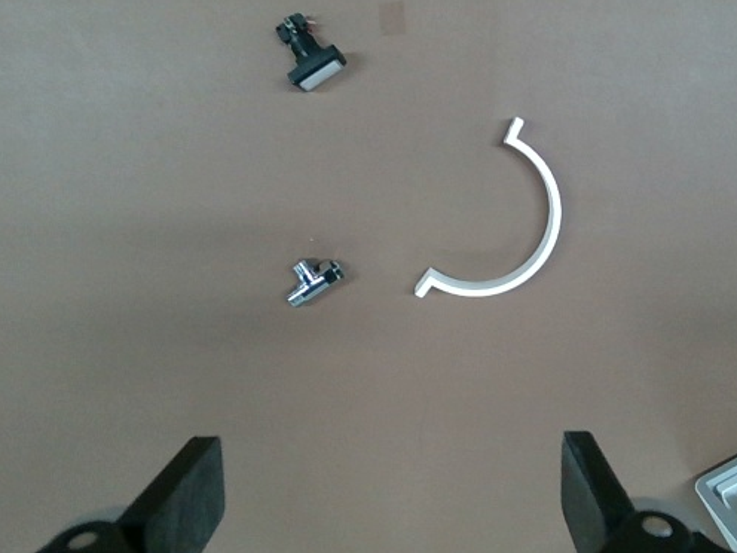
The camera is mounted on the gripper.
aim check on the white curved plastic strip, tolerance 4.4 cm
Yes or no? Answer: Yes.
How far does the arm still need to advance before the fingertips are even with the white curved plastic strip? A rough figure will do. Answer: About 39 cm.
